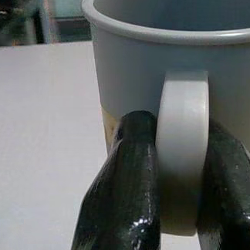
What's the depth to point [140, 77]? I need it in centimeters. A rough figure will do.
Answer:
9 centimeters or so.
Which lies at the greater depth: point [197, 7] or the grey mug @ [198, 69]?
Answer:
The more distant is point [197, 7].
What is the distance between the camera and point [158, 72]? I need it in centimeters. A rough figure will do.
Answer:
Close to 9 centimeters.
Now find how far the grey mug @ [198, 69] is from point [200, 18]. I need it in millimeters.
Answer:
My estimate is 74 millimeters.
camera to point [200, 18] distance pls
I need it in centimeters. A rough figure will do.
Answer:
15 centimeters from the camera.
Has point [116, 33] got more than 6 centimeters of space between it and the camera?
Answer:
yes
